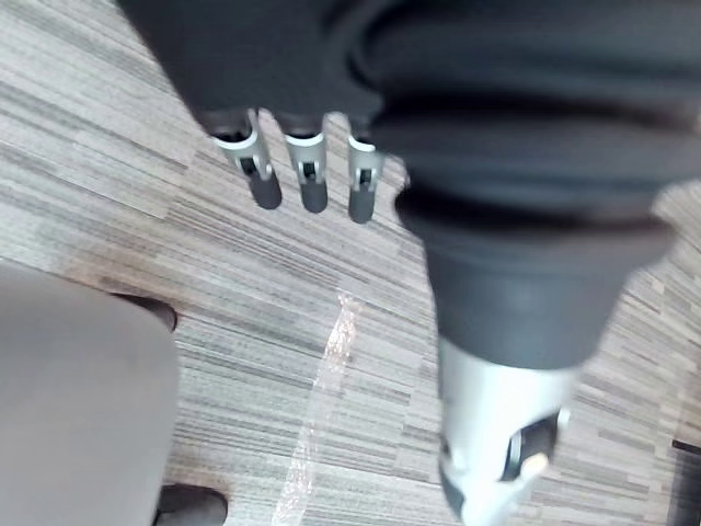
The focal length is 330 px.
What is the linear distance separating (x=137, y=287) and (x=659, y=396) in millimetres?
1349

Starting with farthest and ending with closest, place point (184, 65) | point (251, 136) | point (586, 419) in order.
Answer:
1. point (586, 419)
2. point (251, 136)
3. point (184, 65)

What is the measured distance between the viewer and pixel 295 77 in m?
0.087

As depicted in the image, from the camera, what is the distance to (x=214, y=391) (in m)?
0.506

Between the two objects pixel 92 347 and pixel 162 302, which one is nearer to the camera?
pixel 92 347

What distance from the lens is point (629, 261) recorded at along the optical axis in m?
0.077

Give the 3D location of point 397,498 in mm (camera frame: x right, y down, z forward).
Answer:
(72, 417, 614)

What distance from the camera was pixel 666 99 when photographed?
59mm

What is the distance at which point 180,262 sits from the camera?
1.637ft

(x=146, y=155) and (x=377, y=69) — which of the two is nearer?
(x=377, y=69)

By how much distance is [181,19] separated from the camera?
76 mm

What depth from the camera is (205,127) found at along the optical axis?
132mm

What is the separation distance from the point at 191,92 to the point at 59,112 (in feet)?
1.744

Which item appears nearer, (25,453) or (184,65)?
(184,65)

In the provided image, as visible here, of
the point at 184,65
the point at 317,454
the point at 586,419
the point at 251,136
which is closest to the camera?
the point at 184,65

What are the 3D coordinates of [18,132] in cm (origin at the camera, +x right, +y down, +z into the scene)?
(-45.5, -18.9, 43.5)

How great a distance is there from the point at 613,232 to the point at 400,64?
0.197ft

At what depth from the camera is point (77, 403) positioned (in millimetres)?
173

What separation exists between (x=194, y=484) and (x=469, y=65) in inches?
24.34

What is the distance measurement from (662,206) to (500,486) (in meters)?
1.315

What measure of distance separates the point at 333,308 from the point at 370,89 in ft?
1.692

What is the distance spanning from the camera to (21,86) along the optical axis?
0.438 metres

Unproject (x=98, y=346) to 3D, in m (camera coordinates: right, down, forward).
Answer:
(-0.151, 0.043, 0.192)
